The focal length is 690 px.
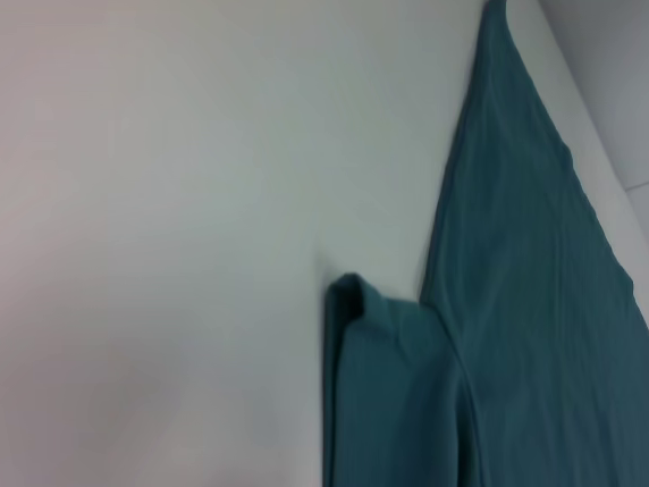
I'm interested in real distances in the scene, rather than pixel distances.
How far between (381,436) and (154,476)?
10.7 centimetres

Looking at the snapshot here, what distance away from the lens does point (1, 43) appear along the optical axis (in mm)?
165

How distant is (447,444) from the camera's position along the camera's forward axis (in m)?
0.280

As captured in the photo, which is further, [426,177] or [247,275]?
[426,177]

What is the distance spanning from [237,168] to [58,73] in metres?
0.069

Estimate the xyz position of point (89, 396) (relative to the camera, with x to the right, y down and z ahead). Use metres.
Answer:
(-0.053, 0.034, 0.155)

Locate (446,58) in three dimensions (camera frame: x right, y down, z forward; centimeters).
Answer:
(8.4, -12.8, 48.3)

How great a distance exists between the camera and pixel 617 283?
0.735 metres

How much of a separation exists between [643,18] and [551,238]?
469 mm

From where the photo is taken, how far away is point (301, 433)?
21.7 cm

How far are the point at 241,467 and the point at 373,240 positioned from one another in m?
0.137

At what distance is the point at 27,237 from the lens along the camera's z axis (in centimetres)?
15.4

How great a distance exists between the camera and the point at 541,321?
0.472m

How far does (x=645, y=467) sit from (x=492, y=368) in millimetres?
326

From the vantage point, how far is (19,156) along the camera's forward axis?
15.9cm

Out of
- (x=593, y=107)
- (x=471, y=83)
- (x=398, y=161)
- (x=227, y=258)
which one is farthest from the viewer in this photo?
(x=593, y=107)

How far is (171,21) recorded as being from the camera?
8.86 inches

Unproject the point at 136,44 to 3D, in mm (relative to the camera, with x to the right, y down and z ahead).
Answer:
(-56, -59, 207)

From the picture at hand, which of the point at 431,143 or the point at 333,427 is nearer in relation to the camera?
the point at 333,427

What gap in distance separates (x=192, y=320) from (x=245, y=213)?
49mm

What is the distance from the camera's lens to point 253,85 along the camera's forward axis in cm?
25.6

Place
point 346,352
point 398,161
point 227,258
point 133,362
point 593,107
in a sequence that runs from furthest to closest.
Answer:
point 593,107 → point 398,161 → point 346,352 → point 227,258 → point 133,362

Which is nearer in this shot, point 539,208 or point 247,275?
point 247,275
